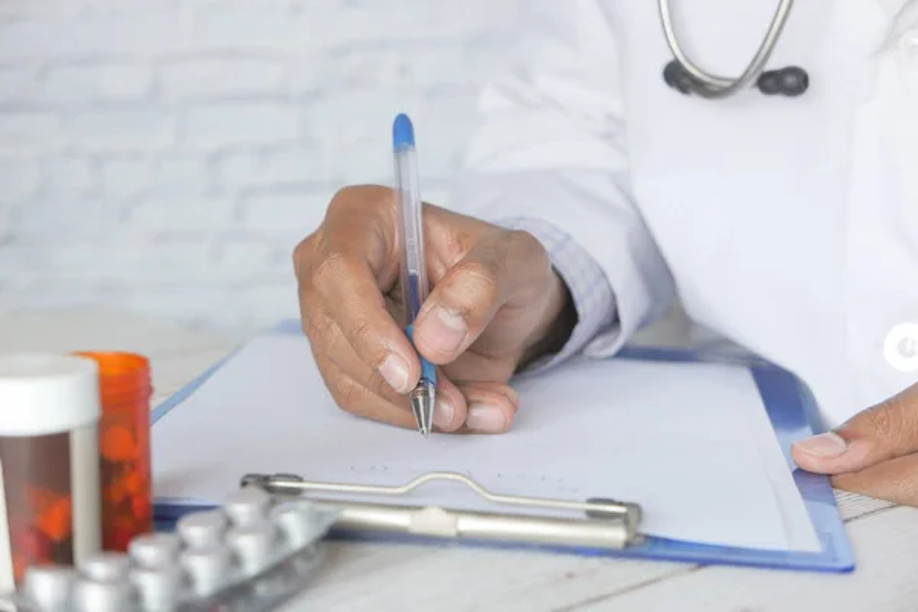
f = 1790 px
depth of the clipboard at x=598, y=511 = 23.7 in
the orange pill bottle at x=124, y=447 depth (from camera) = 22.6 in
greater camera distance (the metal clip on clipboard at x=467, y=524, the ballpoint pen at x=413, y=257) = The ballpoint pen
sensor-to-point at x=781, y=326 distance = 33.1 in
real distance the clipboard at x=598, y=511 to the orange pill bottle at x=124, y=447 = 6.3 in
